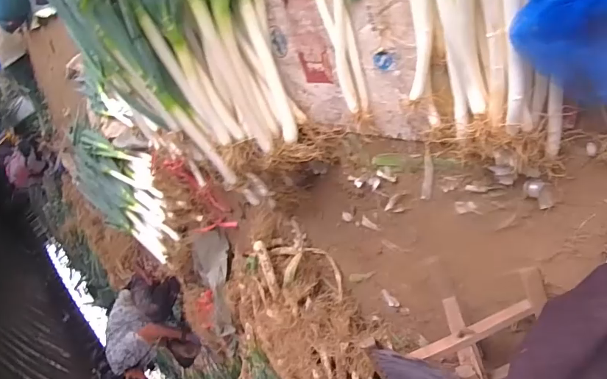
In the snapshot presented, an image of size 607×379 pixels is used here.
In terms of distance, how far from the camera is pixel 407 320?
112.9 cm

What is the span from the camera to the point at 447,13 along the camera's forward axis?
49.5cm

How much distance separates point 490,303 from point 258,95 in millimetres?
645

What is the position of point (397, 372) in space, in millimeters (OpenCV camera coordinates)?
(155, 330, 760)

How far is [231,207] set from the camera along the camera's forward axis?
1.57m

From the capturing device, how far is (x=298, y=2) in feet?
2.54

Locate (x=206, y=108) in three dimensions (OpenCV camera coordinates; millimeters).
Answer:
(-205, -161, 912)

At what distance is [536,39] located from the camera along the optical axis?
44.2 cm

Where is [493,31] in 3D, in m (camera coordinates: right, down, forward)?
(0.219, -0.192, 0.484)

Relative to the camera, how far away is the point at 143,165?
70.66 inches

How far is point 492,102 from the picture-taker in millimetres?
545

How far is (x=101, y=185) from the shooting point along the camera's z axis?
2077mm

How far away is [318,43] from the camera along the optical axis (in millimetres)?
794
